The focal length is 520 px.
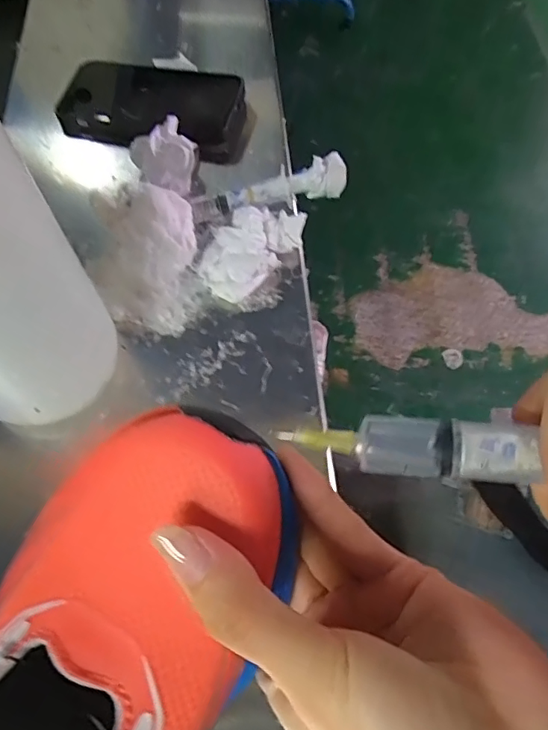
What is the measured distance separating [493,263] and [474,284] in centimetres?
17.8

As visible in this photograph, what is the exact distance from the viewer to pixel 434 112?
4.676ft

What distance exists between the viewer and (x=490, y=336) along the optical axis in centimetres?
117.8

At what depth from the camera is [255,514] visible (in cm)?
15.5

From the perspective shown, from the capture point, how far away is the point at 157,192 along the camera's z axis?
0.340 metres

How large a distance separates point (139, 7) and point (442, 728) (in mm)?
603

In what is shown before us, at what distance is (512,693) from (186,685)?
0.090m

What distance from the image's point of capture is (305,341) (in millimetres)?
339

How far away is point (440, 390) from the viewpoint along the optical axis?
1.114m

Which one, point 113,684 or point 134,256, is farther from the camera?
point 134,256

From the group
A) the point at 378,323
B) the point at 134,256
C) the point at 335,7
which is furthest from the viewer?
the point at 335,7

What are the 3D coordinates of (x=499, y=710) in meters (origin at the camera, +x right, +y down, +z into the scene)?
(0.060, 0.092, 0.139)

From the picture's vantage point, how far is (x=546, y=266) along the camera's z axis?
4.463 ft

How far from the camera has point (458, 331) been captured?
3.891ft

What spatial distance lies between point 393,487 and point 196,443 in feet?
1.051

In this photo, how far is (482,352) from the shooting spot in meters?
1.163

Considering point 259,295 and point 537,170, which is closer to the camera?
point 259,295

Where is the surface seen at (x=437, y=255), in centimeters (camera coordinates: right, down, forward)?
(40.4, -27.1, 129.7)

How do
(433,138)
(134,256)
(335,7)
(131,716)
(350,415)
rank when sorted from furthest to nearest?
(335,7) → (433,138) → (350,415) → (134,256) → (131,716)

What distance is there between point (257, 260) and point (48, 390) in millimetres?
156

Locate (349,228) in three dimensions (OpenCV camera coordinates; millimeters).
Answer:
(199, -359, 1371)

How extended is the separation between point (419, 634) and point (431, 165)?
139.2 centimetres
